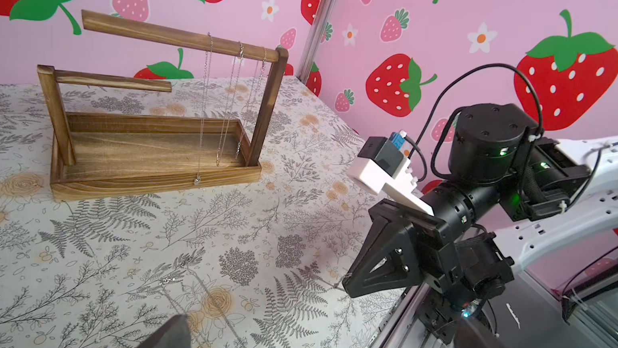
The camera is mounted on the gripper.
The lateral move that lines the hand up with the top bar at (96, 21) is twenty-four centimetres to the left.
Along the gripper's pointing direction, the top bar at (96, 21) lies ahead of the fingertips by twenty-five centimetres.
